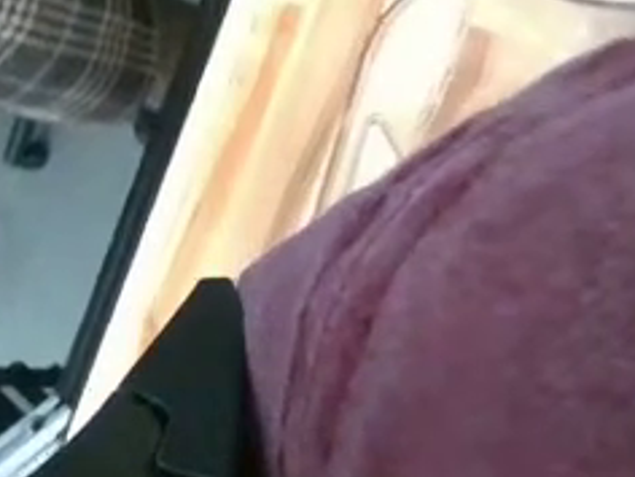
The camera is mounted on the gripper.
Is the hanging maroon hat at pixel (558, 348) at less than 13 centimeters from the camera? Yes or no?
yes
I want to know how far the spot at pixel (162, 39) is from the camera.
Its depth is about 97.6 centimeters.
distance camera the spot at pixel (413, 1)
40.3 centimeters from the camera.
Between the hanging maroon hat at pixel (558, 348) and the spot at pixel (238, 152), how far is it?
Just about 39.1 centimeters.
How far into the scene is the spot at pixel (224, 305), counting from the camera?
Roughly 9.5 centimeters from the viewpoint.
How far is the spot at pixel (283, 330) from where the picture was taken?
Roughly 8.7 centimeters.
